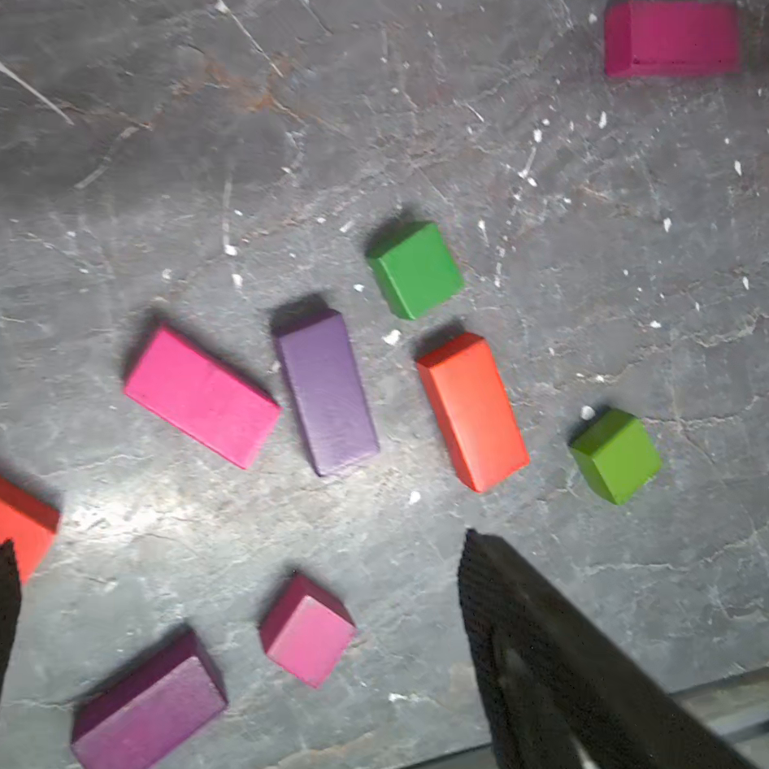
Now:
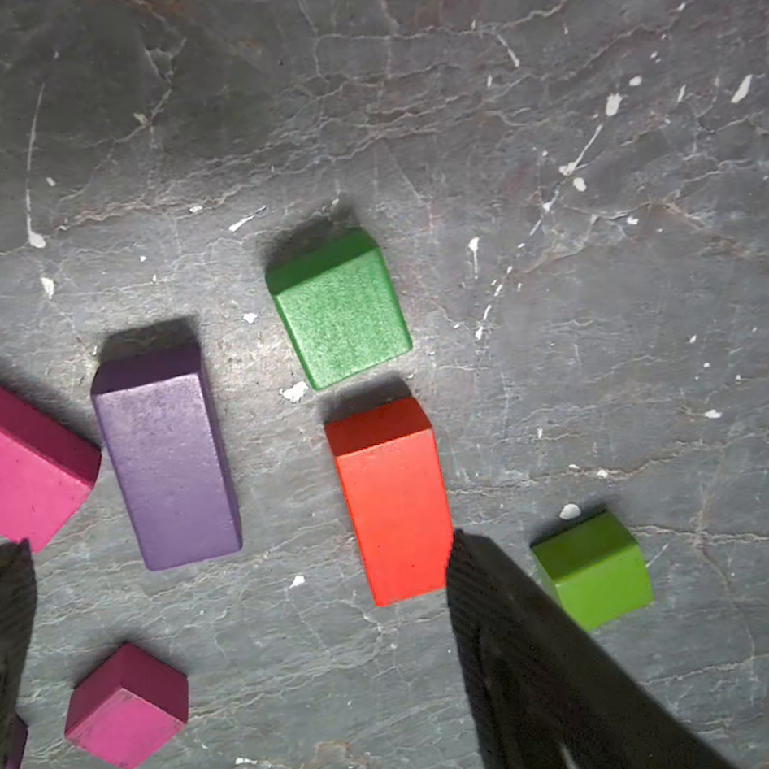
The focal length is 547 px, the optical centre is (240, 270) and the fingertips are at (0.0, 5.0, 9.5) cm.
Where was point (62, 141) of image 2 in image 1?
[244, 188]
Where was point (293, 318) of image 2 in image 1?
[391, 275]
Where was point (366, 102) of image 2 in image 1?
[407, 148]
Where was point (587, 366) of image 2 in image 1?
[568, 298]
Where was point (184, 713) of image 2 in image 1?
[347, 639]
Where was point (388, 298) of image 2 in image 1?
[443, 258]
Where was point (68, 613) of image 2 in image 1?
[253, 549]
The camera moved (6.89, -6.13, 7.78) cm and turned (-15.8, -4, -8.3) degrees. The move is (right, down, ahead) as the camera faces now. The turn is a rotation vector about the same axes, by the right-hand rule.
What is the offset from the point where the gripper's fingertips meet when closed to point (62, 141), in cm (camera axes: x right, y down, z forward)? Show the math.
In image 1: (244, 188)
Lens distortion: small
With the camera's turn undone = (244, 188) rotated by (15.8, 4, 8.3) degrees = (309, 27)
Shift in x = 309 - 62 = 247 px
Pixels from centre = 309 - 240 = 69 px
Depth = (focal length * move right - pixels from centre * move ahead) / shift = (547 * 6.89 - 69 * 7.78) / 247 = (3768.83 - 536.82) / 247 = 3232.01 / 247 = 13.1 cm
Right of the camera ≈ -4.3 cm
Down from the camera ≈ -2.9 cm
Offset = (right, down, depth) - fingertips = (-4.3, -2.9, 13.1) - (0.0, 5.0, 9.5) = (-4.3, -7.9, 3.6) cm
If I closed now, would that point be between the fingertips? no
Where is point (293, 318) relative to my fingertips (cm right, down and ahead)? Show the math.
In image 1: (391, 275)
Lens distortion: small
With the camera's turn undone = (391, 275) rotated by (15.8, 4, 8.3) degrees = (447, 146)
Shift in y = 146 - 318 = -172 px
Pixels from centre = 146 - 270 = -124 px
Depth = (focal length * move down - pixels from centre * move ahead) / shift = (547 * (-6.13) - (-124) * 7.78) / (-172) = (-3353.11 - (-964.72)) / (-172) = -2388.39 / (-172) = 13.9 cm
Right of the camera = (x - centre x) * depth / focal length = (293 - 240) * 13.9 / 547 = 1.3 cm
Down from the camera = (y - centre y) * depth / focal length = (318 - 270) * 13.9 / 547 = 1.2 cm
Offset = (right, down, depth) - fingertips = (1.3, 1.2, 13.9) - (0.0, 5.0, 9.5) = (1.3, -3.8, 4.4) cm
If I closed now, would that point be between the fingertips? no
